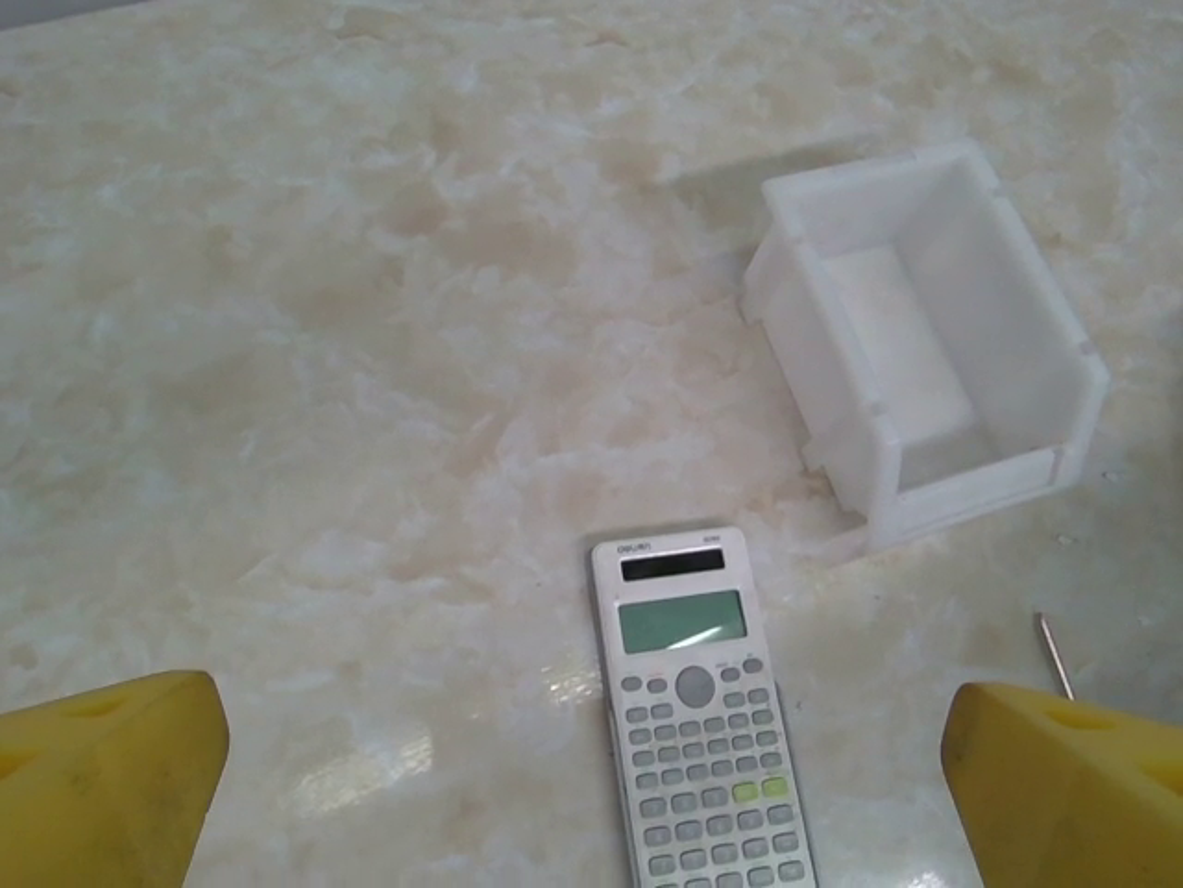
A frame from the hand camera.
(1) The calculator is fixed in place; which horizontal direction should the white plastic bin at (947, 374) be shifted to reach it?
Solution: Left
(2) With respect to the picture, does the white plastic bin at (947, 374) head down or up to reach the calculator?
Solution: Down
